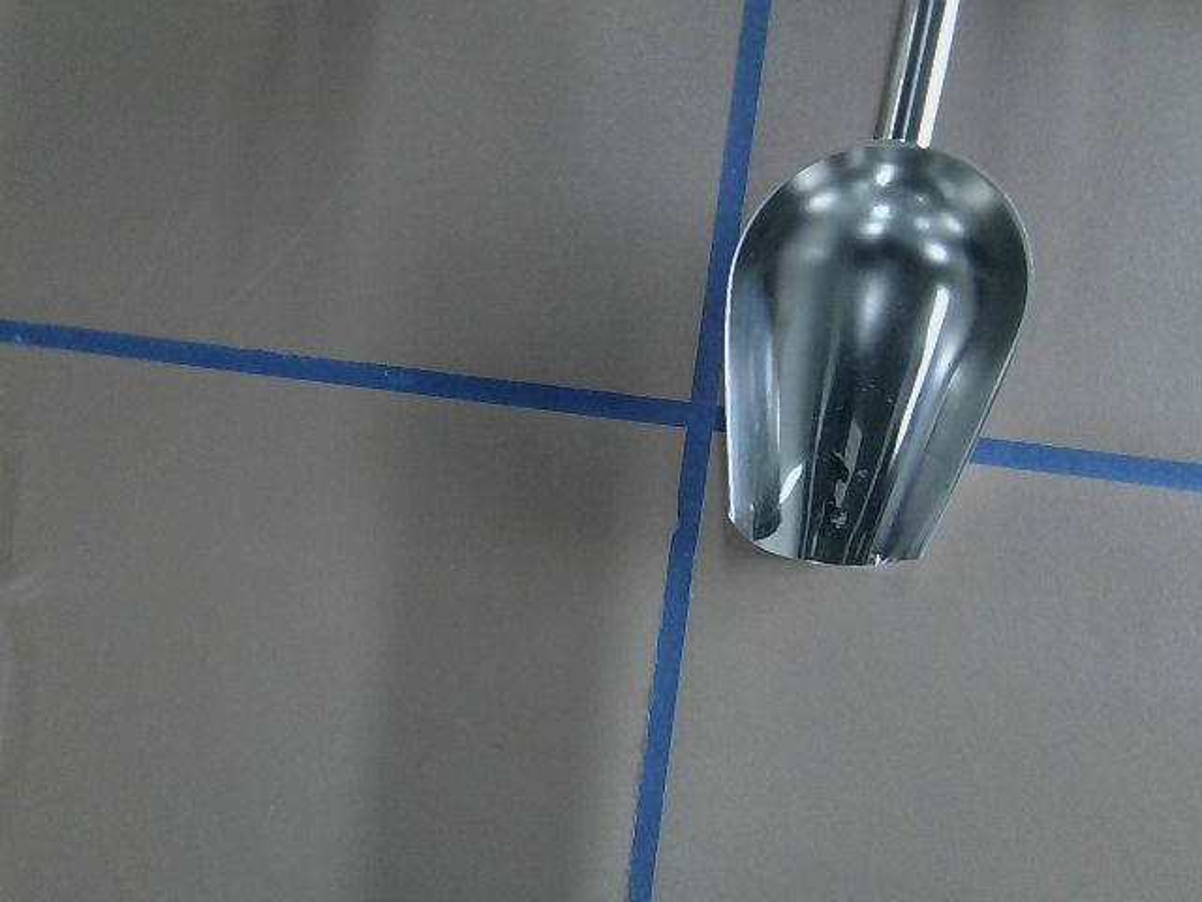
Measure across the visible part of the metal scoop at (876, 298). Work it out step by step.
Physical size ≈ 17.8 cm
Opposite edges: (866, 564), (885, 85)
Apparent size = √((885 - 866)² + (564 - 85)²) = 479 px
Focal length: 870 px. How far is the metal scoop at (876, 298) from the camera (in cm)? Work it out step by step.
Depth = focal length × physical size / apparent size = 870 × 17.8 / 479 = 32.3 cm
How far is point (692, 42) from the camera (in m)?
0.333
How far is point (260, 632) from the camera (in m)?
0.354
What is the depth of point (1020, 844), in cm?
32.3
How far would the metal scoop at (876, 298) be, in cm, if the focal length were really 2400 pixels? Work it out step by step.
Depth = focal length × physical size / apparent size = 2400 × 17.8 / 479 = 89.2 cm
